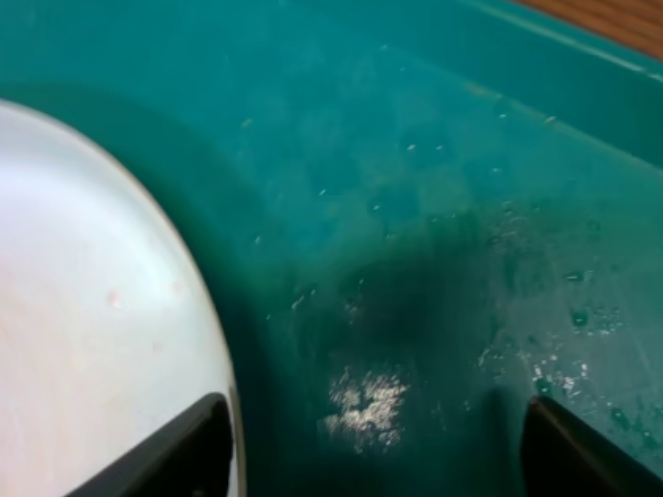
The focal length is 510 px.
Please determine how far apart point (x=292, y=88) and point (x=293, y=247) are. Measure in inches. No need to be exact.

About 2 in, straight-line.

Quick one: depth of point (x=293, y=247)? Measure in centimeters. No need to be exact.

Approximately 13 cm.

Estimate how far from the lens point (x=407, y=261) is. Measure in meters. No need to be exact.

About 0.12 m.

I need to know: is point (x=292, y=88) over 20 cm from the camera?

no

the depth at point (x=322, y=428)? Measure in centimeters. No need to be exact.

Around 12 cm.

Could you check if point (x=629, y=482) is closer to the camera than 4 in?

yes

